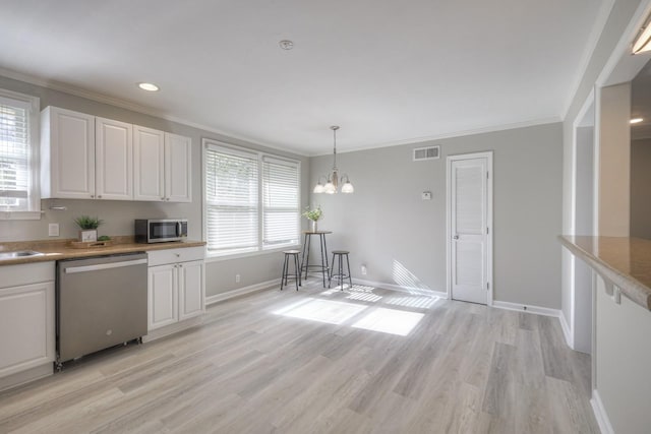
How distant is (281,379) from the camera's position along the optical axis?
2443mm

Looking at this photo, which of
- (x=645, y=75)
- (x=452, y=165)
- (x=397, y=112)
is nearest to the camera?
(x=645, y=75)

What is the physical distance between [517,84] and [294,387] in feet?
11.2

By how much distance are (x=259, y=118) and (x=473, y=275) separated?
379cm

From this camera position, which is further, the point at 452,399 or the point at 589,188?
the point at 589,188

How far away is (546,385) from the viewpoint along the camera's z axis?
2355mm

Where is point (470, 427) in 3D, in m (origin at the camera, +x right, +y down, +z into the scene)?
(0.92, 1.33, 1.91)

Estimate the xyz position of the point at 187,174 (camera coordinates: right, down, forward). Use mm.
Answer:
(-1767, -548, 3867)

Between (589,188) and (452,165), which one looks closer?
(589,188)

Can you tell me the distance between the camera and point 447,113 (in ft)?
12.3

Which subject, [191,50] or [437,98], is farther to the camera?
[437,98]

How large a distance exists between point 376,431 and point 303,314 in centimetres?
216

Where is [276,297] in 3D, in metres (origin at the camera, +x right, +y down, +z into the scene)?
(-0.77, 1.26, 4.72)

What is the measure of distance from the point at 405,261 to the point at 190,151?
12.1ft

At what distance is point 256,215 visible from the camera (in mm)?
5195

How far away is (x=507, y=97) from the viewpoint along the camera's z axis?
324 centimetres

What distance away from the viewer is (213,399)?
218cm

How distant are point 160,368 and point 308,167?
14.9 ft

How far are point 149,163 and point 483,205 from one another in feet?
14.5

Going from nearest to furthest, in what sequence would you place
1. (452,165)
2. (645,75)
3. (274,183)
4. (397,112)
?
(645,75), (397,112), (452,165), (274,183)

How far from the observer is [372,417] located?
200cm

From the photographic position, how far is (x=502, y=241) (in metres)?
4.25

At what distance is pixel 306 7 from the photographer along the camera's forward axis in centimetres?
184
